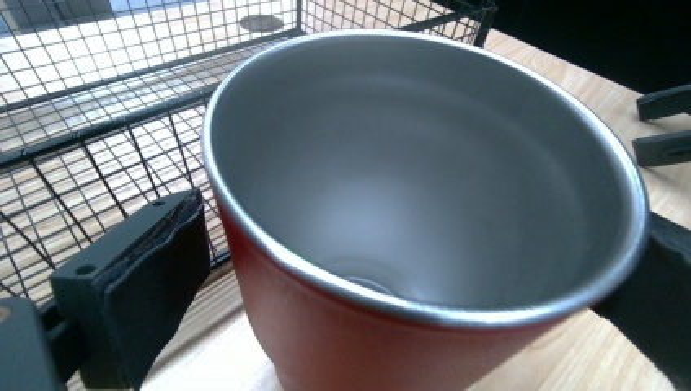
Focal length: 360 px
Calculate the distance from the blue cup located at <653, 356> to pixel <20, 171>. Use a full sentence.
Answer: There isn't a blue cup in this view.
Pixel <613, 116> — depth? Use a full sentence.
Answer: Pixel <613, 116> has a depth from the camera of 34.3 centimeters.
